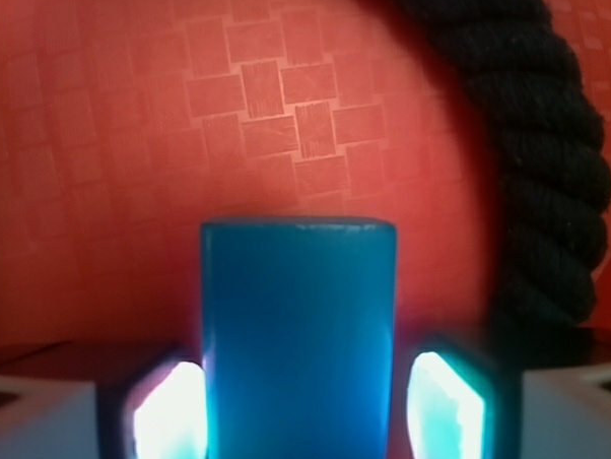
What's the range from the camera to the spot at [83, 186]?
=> 7.4 centimeters
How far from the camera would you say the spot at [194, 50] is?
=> 7.3 centimeters
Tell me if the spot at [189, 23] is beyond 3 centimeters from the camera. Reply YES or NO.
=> YES
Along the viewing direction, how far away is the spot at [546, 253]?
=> 7.0 centimeters
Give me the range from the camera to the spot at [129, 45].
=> 7.1 centimeters
